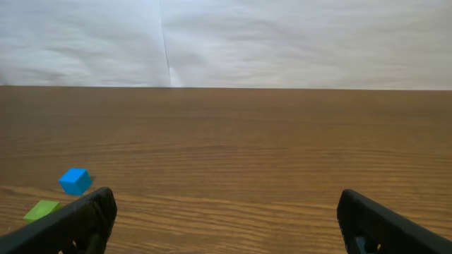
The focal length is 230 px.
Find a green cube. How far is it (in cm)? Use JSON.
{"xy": [44, 207], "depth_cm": 27.9}
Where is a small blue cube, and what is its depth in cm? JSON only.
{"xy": [75, 182], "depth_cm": 31.9}
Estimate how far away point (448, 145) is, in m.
0.391
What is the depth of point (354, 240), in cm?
8.7
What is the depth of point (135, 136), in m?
0.451
